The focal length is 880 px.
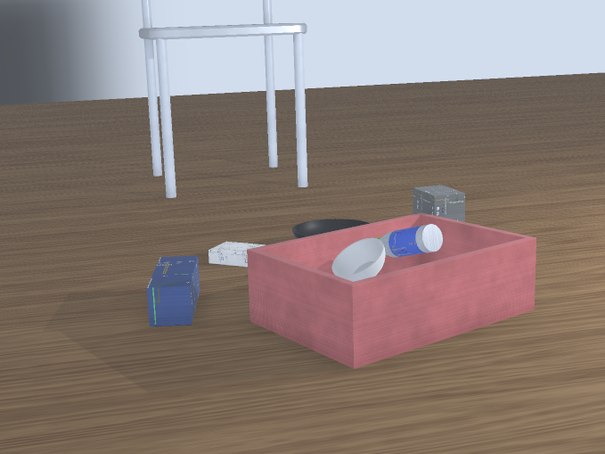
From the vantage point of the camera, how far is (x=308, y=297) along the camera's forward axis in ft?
4.18

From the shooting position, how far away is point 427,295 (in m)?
1.28

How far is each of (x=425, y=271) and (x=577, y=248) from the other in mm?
649

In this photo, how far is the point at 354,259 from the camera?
4.606ft

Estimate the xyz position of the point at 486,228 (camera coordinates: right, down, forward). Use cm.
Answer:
(30.8, 0.3, 147.5)

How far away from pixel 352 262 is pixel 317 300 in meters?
0.16

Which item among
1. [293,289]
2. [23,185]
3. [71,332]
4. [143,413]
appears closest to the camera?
[143,413]

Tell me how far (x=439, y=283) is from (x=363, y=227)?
0.26m

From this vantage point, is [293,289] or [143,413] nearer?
[143,413]

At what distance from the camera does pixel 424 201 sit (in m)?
1.62

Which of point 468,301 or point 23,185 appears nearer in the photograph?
point 468,301

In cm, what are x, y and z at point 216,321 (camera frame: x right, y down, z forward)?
(-13.8, 15.3, 142.3)

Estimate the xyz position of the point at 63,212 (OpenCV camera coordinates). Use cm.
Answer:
(-62.4, -3.7, 229.3)

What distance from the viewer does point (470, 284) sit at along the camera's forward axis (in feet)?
4.37

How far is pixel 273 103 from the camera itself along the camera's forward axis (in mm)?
2848

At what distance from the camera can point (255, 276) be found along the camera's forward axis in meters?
1.38

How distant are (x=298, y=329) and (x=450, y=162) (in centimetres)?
167.4

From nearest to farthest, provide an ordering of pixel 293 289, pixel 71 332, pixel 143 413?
pixel 143 413 → pixel 293 289 → pixel 71 332

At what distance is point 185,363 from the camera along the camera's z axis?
1.25 meters

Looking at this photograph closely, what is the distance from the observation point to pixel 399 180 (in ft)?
8.49

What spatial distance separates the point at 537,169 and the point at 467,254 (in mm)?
1479

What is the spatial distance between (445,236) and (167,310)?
1.650ft

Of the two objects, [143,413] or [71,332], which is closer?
[143,413]
